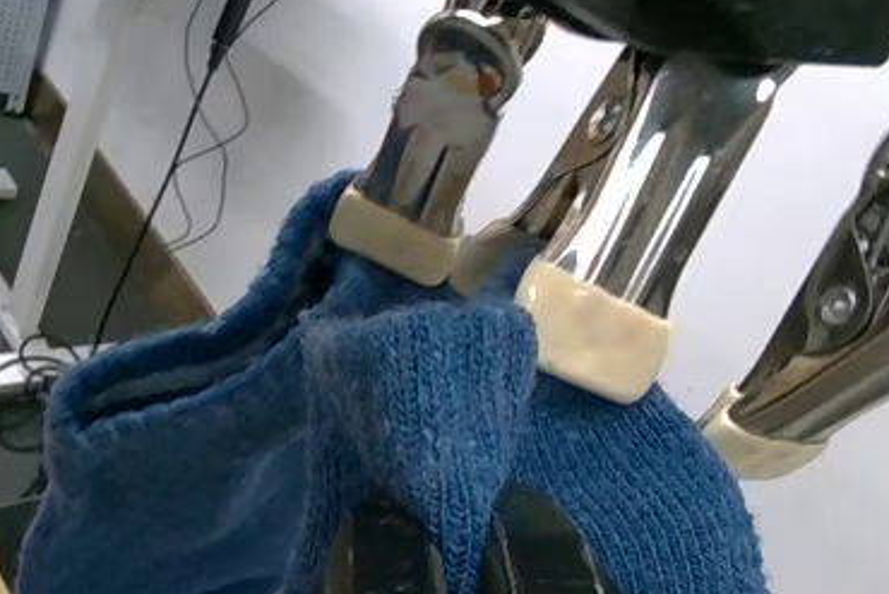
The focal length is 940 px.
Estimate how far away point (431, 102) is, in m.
0.147
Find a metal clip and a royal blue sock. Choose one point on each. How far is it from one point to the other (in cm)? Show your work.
Metal clip: at (400, 212), depth ≈ 15.7 cm
Royal blue sock: at (433, 405), depth ≈ 8.8 cm
Difference in the image plane ≈ 3.2 cm
Depth difference = 15.7 - 8.8 = 6.9 cm
Straight-line distance = √(difference in the image plane² + depth difference²) = √(3.2² + 6.9²) = 7.6 cm
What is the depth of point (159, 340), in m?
0.180
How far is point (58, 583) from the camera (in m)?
0.222
